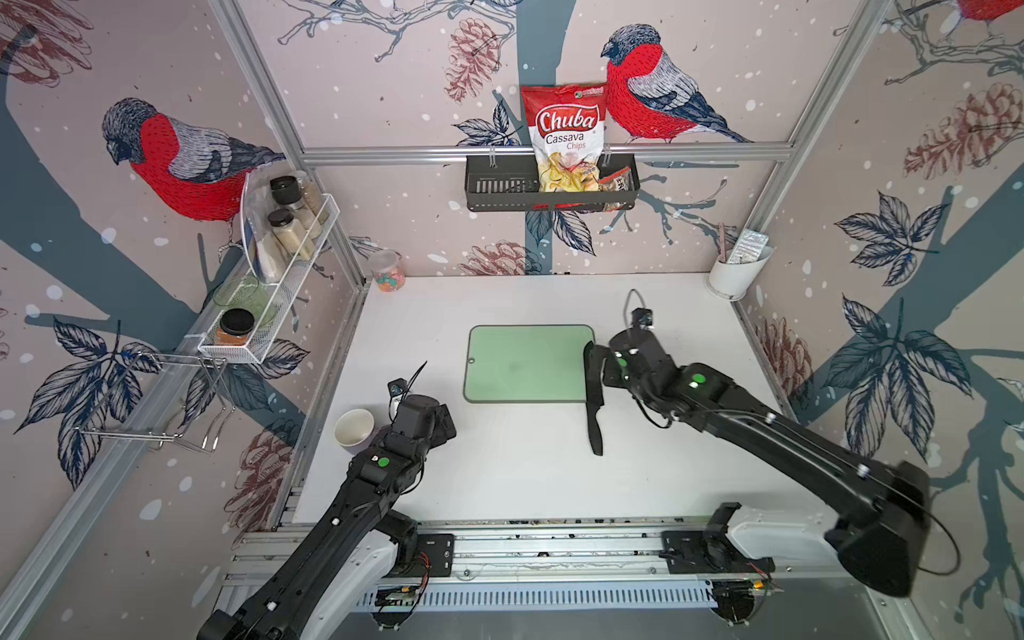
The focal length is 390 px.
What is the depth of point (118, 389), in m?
0.554
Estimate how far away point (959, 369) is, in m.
0.613
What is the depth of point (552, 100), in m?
0.793
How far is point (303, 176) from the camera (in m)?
0.852
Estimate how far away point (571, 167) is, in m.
0.867
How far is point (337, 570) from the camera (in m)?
0.483
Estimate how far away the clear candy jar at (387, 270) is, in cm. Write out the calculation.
Actual size ≈ 13.5 cm
Endpoints: (383, 248), (391, 292)
Apparent size = √((391 - 383)² + (292 - 248)²) = 45 px
Depth = focal length × actual size / apparent size = 390 × 13.5 / 45 = 117.0 cm
